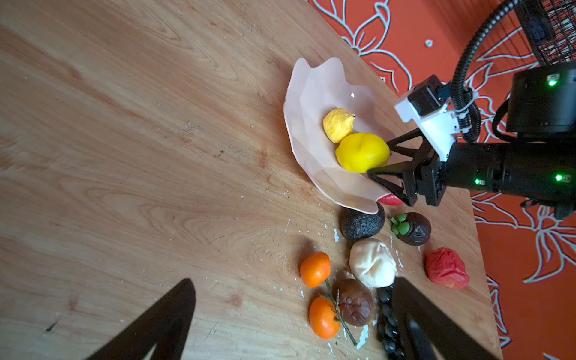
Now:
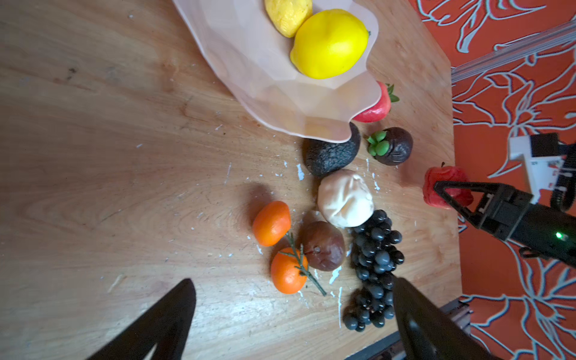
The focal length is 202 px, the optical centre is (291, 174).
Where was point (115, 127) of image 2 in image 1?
[233, 183]
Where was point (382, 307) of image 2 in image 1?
out of view
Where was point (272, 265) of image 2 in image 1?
[310, 309]
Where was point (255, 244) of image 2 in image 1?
[299, 286]
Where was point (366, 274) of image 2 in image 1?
[393, 347]
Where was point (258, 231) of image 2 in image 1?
[305, 271]
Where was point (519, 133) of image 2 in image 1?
[547, 239]
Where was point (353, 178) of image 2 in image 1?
[380, 245]
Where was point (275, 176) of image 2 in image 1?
[318, 234]
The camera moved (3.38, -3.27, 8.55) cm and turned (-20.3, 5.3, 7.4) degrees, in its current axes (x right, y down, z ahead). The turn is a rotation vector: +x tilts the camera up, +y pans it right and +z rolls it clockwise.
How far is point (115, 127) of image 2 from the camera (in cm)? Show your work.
Match in image 1: (233, 183)
Lens distortion: small
Without the rotation = (233, 183) rotated by (20.3, -5.3, -7.4) degrees = (206, 118)
Disparity in x = 206 - 115 = 91 px
Pixels from centre = 206 - 291 = -85 px
Depth = (focal length * move right - pixels from centre * move ahead) / disparity = (202 * 3.38 - (-85) * 8.55) / 91 = (682.76 - (-726.75)) / 91 = 1409.51 / 91 = 15.5 cm
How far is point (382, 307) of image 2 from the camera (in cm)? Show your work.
Match in image 1: out of view, so can't triangulate
Depth: about 28.2 cm
